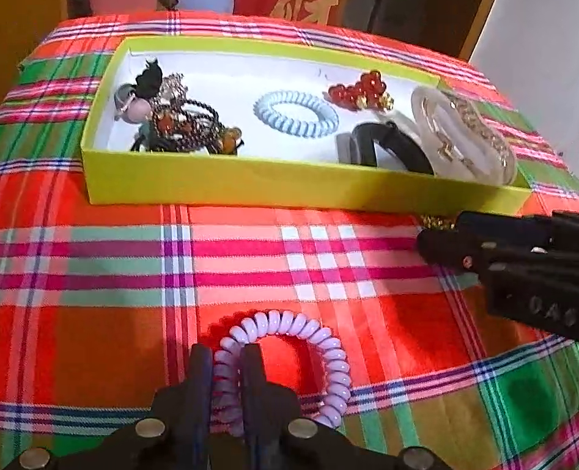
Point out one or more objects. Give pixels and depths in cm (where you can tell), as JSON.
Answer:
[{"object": "tray", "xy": [294, 187], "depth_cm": 18.4}, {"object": "lilac spiral hair tie", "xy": [312, 337]}]

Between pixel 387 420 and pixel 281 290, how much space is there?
7.2 cm

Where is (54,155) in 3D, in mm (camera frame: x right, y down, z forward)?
(-132, -48, 181)

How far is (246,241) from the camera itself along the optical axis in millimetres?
175

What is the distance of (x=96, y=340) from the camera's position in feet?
0.414

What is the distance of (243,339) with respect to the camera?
132 mm

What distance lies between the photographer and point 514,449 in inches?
5.36

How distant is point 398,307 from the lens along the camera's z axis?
0.570ft

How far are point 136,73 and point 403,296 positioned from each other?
0.784ft

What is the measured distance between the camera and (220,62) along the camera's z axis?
0.877 feet

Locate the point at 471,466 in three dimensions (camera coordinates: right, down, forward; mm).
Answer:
(84, 97, 128)

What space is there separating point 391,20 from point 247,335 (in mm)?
2071

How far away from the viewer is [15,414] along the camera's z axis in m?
0.098

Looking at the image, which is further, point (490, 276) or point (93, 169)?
point (93, 169)

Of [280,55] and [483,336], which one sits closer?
[483,336]

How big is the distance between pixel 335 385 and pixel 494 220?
5.61 inches

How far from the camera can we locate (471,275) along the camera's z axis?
7.90 inches

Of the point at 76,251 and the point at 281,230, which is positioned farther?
the point at 281,230
